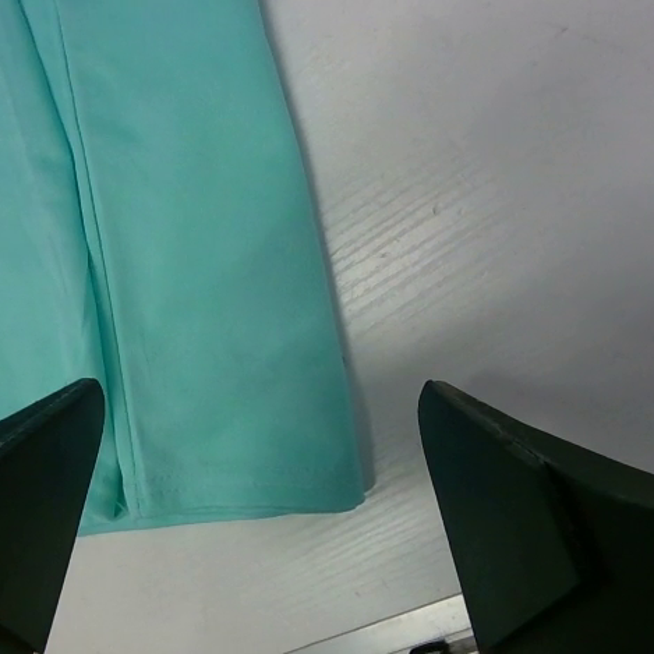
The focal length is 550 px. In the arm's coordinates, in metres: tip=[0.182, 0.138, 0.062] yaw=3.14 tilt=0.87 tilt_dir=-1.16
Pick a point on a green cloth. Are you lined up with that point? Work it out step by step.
Green cloth: pixel (99, 211)
Where the gripper would land if it went straight down: (323, 354)
Gap right in the image ≈ -0.104 m
Gap up in the image ≈ 0.056 m
Image right, in the arm's axes = (cos(yaw), sin(yaw)) = (cos(3.14), sin(3.14)) = (-1.000, 0.002)
Image up, in the arm's axes = (-sin(yaw), cos(yaw)) = (-0.002, -1.000)
Move = gap right × image right + gap up × image up = -0.104 × (-1.000, 0.002) + 0.056 × (-0.002, -1.000) = (0.104, -0.056) m
Target = tip + move = (0.182, 0.138) + (0.104, -0.056) = (0.286, 0.082) m
Length of the move = √(0.104² + (-0.056)²) = 0.118 m
Lined up (within 0.02 m)? 0.118 ≥ 0.02, so no
